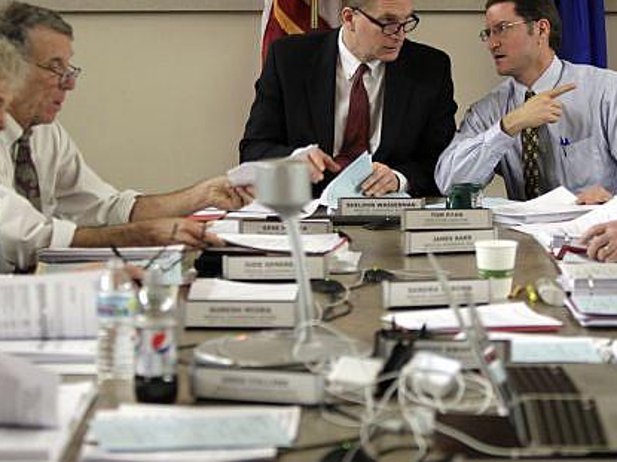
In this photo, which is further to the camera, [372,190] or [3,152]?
[372,190]

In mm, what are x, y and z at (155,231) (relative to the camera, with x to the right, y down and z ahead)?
(-386, 0, 3192)

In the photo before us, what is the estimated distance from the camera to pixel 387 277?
276 cm

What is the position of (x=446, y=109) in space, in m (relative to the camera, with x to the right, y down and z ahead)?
(0.51, -0.45, 4.63)

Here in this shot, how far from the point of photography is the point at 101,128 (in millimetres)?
5525

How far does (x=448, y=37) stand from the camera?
213 inches

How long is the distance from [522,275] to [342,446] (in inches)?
53.1

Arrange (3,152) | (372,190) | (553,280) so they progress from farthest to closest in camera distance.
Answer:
(372,190) > (3,152) > (553,280)

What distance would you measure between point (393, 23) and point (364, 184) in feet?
2.40

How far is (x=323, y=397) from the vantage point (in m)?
1.76

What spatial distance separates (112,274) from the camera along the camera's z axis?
202cm

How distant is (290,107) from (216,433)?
3036 millimetres

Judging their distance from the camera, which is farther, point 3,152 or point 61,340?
point 3,152

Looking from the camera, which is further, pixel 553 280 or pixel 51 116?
pixel 51 116

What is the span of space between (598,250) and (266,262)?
2.73ft

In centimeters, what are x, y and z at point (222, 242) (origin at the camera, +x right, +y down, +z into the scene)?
(-21, 3, 310)

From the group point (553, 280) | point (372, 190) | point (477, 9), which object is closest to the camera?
point (553, 280)

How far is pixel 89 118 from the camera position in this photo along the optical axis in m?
5.51

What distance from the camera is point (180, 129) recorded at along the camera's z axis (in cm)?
552

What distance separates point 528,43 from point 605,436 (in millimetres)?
3266

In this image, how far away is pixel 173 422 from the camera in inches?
64.3

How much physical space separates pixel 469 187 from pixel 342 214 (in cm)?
43

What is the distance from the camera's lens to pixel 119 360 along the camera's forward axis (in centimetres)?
192
